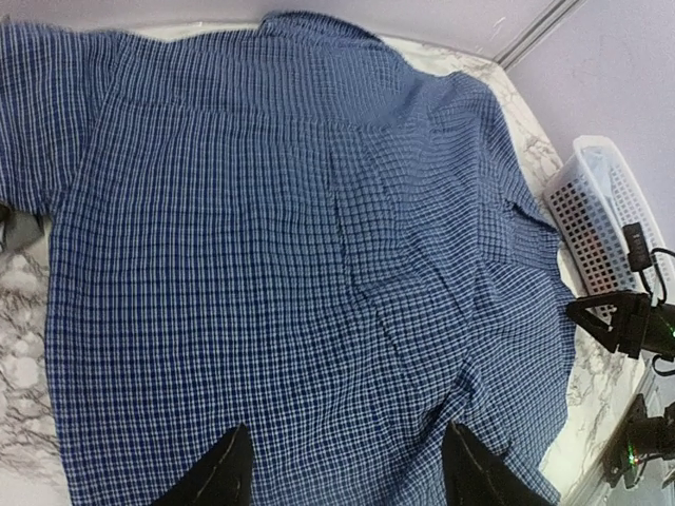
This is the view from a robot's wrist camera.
From the viewpoint of this photo, the spot at (37,254) is 19.8 cm away.
Comparing how far the spot at (216,464) and the spot at (431,276) are from the camera, the farther is the spot at (431,276).
The depth of the spot at (164,381) is 21.1 cm.
The estimated depth of the spot at (438,267) from the camera is 31.9 cm.
From the viewpoint of this photo, the spot at (215,106) is 29.8 cm away.
The spot at (101,468) has a depth from the camera of 16.9 cm.
The estimated distance from the spot at (37,254) to the spot at (438,267) is 33.8 cm.
